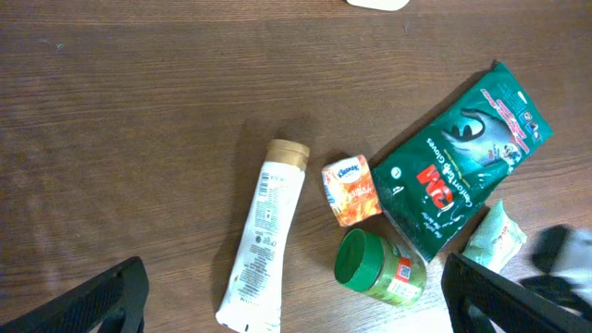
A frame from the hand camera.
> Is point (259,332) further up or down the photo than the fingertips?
Down.
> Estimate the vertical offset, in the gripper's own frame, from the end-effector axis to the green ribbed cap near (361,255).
Down 15 cm.
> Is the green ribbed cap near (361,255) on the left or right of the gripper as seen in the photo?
Right.
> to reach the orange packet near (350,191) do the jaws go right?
Yes.
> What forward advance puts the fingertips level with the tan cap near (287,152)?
23 cm.
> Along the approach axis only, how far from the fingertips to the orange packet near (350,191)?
23 cm.
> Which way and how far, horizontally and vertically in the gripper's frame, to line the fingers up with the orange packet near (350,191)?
Right 6 cm, down 11 cm.
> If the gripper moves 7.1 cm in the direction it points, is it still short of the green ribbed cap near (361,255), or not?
Yes.
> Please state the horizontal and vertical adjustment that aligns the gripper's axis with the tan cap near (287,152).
Left 1 cm, down 6 cm.
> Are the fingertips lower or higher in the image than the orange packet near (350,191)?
Lower.
